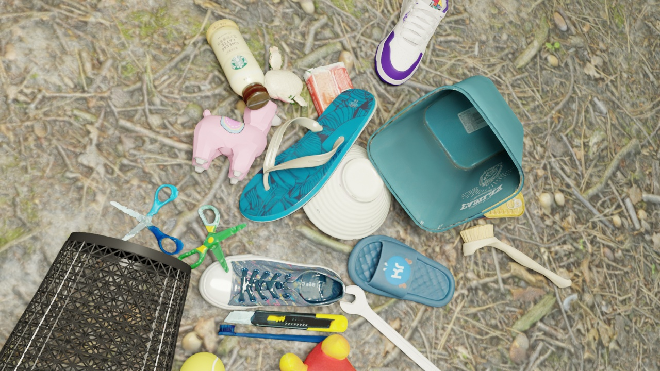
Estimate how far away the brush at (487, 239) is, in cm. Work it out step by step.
Edges: (462, 245), (571, 281)
Real span across the line of sight ≈ 22.2 cm
Span in pixels = √((571 - 462)² + (281 - 245)²) = 115 px
Focal length ≈ 470 px
Distance from the camera = focal length × real span / span in pixels = 470 × 22.2 / 115 = 90.7 cm
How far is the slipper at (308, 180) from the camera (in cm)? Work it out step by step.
Edges: (249, 219), (376, 99)
Real span across the line of sight ≈ 28.2 cm
Span in pixels = √((376 - 249)² + (219 - 99)²) = 175 px
Distance from the camera = focal length × real span / span in pixels = 470 × 28.2 / 175 = 75.7 cm
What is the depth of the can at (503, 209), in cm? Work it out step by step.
Edges: (482, 217), (522, 193)
Real span across the line of sight ≈ 8.9 cm
Span in pixels = √((522 - 482)² + (217 - 193)²) = 47 px
Distance from the camera = focal length × real span / span in pixels = 470 × 8.9 / 47 = 89.0 cm
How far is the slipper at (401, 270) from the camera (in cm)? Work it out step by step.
Edges: (348, 256), (454, 283)
Real span across the line of sight ≈ 19.1 cm
Span in pixels = √((454 - 348)² + (283 - 256)²) = 109 px
Distance from the camera = focal length × real span / span in pixels = 470 × 19.1 / 109 = 82.4 cm
